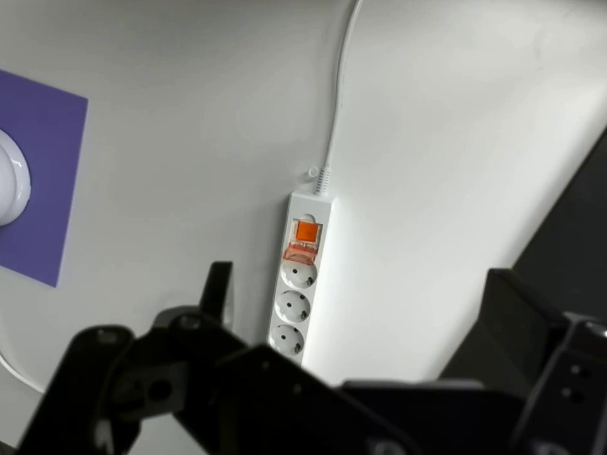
Operator: What is the depth value of the point at [274, 203] (cm)? Use a full sentence.
Robot: The point at [274, 203] appears at a camera distance of 53 centimetres.
Operator: closer to camera: the point at [498, 350] or the point at [485, 26]? Use a full sentence.
Robot: Measured from the camera, the closer of the point at [498, 350] and the point at [485, 26] is the point at [485, 26].
Operator: Would the point at [427, 417] be farther from the viewpoint than the point at [393, 146]?
Robot: no
Operator: Tell me if the point at [127, 142] is nearer to the camera than 30 centimetres.
Robot: no
Operator: How far away from the viewer does the point at [54, 133] sit (cm)? Use a full sentence.
Robot: The point at [54, 133] lies at roughly 55 centimetres from the camera.
Operator: need distance the point at [393, 146] to the point at [498, 350]
Answer in cm. Use a full sentence.
Robot: In the real scene, the point at [393, 146] and the point at [498, 350] are separated by 26 centimetres, point to point.
Operator: Using depth, how far is the point at [427, 417] from the point at [485, 26] (cm)? Use a full sentence.
Robot: Between the point at [427, 417] and the point at [485, 26], the distance is 46 centimetres.
